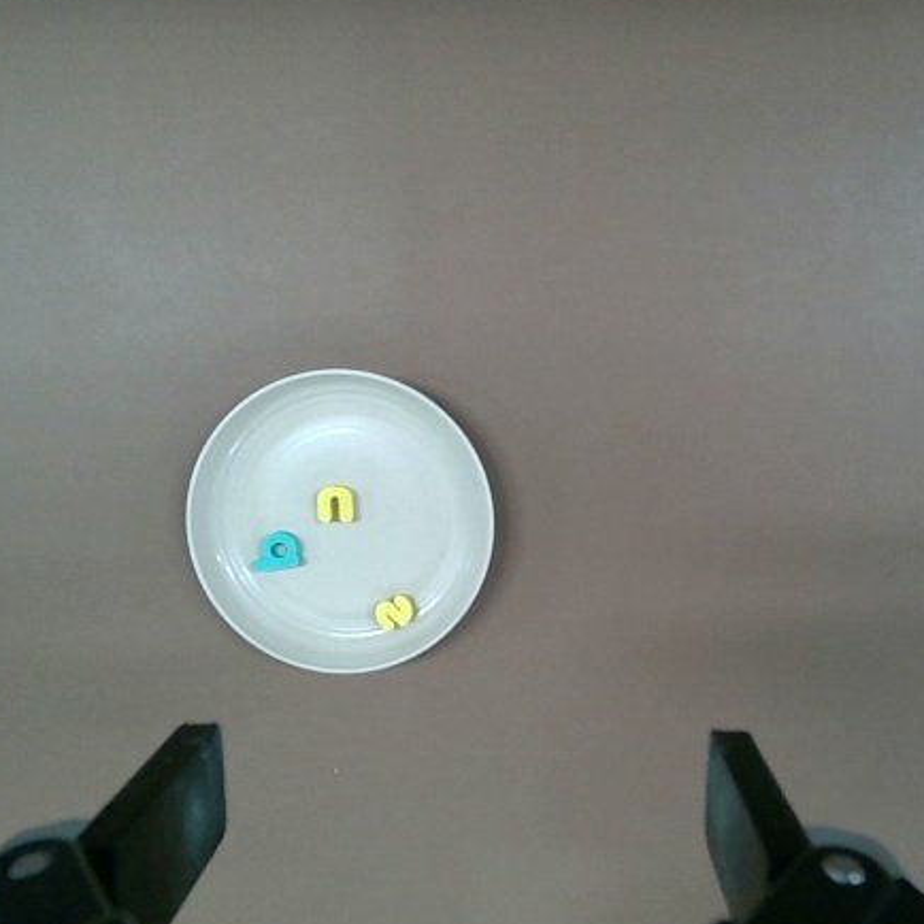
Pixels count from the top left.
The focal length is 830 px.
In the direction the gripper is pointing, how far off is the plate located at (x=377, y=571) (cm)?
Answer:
Roughly 38.5 centimetres.
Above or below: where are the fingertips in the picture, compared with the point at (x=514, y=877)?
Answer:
In the picture, the fingertips are above the point at (x=514, y=877).
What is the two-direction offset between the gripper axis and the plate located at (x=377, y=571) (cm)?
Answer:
The gripper should go 8.6 centimetres left and 6.8 centimetres down.
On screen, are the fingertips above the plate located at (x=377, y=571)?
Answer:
No.
